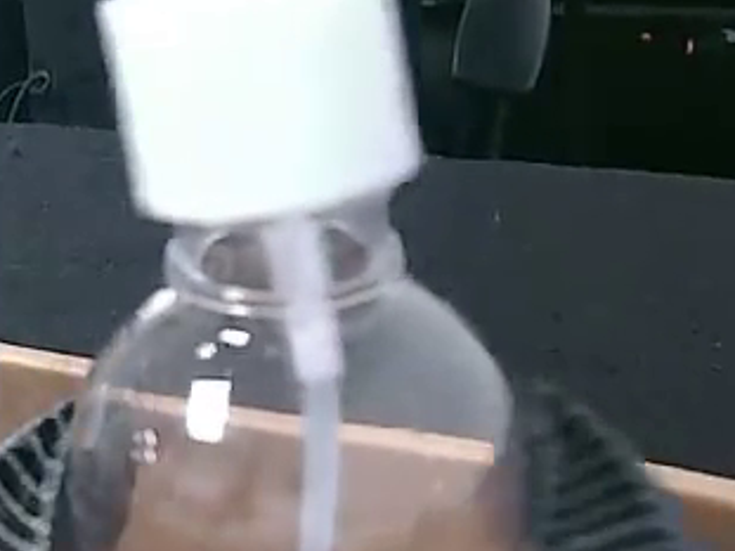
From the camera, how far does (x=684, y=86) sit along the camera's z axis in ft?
4.75

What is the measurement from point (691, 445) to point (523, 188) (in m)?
0.10

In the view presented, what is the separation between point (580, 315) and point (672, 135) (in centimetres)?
130.9

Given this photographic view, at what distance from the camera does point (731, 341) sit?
239 millimetres

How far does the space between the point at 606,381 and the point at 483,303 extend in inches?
1.39

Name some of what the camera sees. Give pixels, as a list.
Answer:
- bottle [291,429]

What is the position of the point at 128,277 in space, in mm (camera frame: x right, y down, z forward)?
(-59, 1, 263)

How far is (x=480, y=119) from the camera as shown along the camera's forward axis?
0.85m

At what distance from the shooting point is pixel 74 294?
0.26m

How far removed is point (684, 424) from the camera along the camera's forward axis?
219mm

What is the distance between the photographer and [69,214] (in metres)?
0.29

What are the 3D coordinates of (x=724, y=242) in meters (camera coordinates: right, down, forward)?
(0.085, -0.008, 0.270)

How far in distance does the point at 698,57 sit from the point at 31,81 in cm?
110.4

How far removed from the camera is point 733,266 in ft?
0.86

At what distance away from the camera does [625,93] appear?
1447 millimetres
